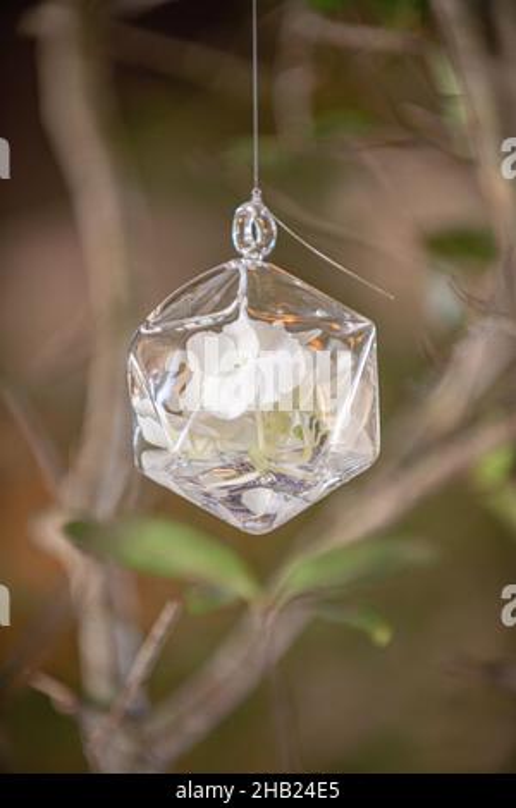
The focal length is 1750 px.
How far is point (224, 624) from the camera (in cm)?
72.1
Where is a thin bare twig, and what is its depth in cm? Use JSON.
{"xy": [140, 671], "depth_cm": 58.6}
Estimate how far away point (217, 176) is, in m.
0.71
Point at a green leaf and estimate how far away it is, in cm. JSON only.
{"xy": [167, 552], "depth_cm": 58.6}
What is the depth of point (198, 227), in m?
0.72
